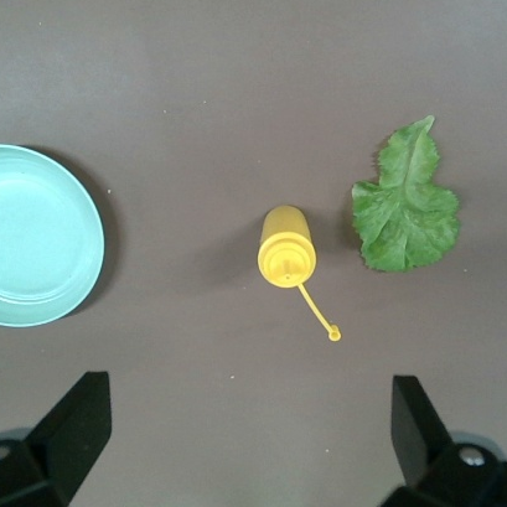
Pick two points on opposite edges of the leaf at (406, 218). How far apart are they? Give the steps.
Actual span ≈ 14.1 cm
Edge pixels: (385, 146), (421, 266)
Span in pixels = √((421 − 385)² + (266 − 146)²) = 125 px
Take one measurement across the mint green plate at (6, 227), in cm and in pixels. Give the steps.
Actual span ≈ 19.7 cm
Edge pixels: (8, 145), (8, 325)
Span in pixels = 325 − 145 = 180 px
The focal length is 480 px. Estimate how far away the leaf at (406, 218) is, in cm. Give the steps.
Depth = focal length × actual span / span in pixels = 480 × 14.1 / 125 = 54.1 cm
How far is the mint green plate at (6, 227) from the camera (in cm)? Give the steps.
Depth = focal length × actual span / span in pixels = 480 × 19.7 / 180 = 52.5 cm
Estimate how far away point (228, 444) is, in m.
0.58
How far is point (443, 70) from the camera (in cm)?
49.8
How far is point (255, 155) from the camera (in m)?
0.51
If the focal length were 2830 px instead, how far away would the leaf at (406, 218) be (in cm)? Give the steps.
Depth = focal length × actual span / span in pixels = 2830 × 14.1 / 125 = 319.2 cm
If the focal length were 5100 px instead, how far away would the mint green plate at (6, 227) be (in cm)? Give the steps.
Depth = focal length × actual span / span in pixels = 5100 × 19.7 / 180 = 558.2 cm
